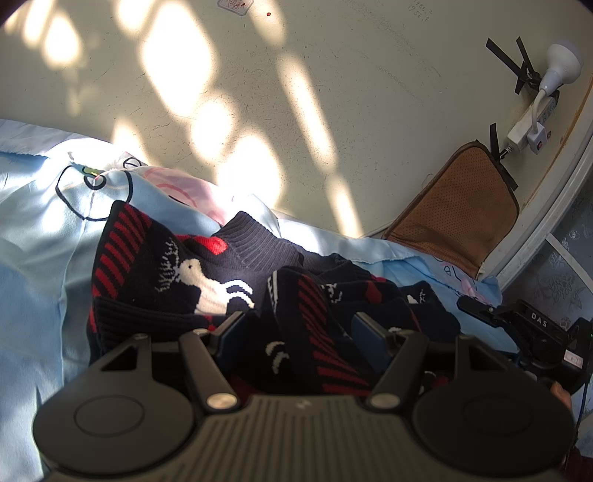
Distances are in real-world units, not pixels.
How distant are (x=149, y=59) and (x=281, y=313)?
0.920 ft

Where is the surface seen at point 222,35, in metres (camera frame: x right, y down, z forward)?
(-0.082, -0.222, 0.207)

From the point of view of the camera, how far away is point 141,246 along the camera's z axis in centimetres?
14.2

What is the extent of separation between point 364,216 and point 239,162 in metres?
0.208

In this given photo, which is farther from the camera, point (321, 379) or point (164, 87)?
point (164, 87)

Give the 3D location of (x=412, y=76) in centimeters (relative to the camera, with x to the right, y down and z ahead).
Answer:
(14.0, -22.7, 27.9)

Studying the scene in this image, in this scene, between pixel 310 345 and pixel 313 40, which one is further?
pixel 313 40

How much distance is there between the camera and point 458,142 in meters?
0.360

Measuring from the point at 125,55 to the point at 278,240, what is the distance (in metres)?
0.259

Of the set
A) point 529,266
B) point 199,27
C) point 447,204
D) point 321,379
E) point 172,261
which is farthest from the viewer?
point 529,266

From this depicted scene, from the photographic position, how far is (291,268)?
0.583 ft

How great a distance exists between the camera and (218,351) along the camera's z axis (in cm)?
9.0

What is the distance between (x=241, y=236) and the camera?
0.215 meters

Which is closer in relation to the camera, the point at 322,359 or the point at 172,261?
the point at 322,359

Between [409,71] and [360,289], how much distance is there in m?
0.282

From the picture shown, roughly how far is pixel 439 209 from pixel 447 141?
0.116m

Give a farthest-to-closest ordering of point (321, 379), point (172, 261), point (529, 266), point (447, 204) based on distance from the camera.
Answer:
point (529, 266) → point (447, 204) → point (172, 261) → point (321, 379)

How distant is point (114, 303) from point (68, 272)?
0.195ft

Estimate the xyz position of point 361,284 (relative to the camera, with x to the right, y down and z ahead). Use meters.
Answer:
(0.047, 0.025, 0.215)

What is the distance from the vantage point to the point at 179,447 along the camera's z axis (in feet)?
0.148

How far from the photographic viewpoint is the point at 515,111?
1.105ft

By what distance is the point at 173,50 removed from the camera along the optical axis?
201 mm

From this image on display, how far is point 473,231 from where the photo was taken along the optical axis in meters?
0.482
